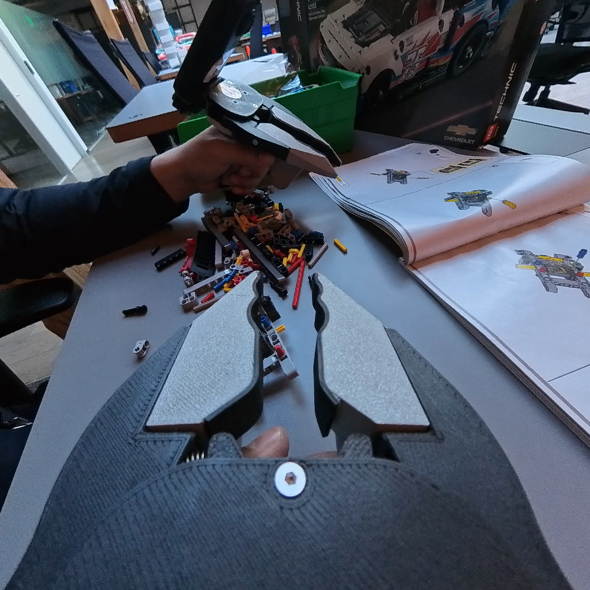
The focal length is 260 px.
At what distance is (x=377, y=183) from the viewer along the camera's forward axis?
0.365 m

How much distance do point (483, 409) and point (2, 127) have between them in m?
5.559

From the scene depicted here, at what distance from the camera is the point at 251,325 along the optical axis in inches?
3.72

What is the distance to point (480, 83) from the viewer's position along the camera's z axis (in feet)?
1.150

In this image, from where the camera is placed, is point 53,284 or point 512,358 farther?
point 53,284

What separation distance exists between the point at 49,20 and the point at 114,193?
23.120ft

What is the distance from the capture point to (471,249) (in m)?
0.245

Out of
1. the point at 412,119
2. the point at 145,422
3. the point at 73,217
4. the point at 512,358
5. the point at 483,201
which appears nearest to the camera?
the point at 145,422

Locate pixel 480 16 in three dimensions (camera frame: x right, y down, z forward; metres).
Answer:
(0.217, -0.327, 0.321)

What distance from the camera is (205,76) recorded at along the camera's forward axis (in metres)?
0.257

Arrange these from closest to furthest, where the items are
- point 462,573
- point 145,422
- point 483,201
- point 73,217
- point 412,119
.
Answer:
point 462,573 → point 145,422 → point 483,201 → point 73,217 → point 412,119

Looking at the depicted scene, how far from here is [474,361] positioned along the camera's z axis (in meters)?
0.178

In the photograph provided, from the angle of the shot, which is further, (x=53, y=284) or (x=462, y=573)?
(x=53, y=284)

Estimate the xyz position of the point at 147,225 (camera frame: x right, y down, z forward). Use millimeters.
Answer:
(-205, -95, 356)

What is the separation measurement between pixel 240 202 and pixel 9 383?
43.1 cm

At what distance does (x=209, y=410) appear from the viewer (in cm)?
6.5

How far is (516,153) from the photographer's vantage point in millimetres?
372

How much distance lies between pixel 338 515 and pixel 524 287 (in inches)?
9.32

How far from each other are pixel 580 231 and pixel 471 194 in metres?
0.092

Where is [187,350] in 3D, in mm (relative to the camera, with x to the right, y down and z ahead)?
(-35, 18, 83)

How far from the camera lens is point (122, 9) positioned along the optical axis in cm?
433.5

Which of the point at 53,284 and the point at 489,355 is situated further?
the point at 53,284

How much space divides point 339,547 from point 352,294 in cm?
20.4
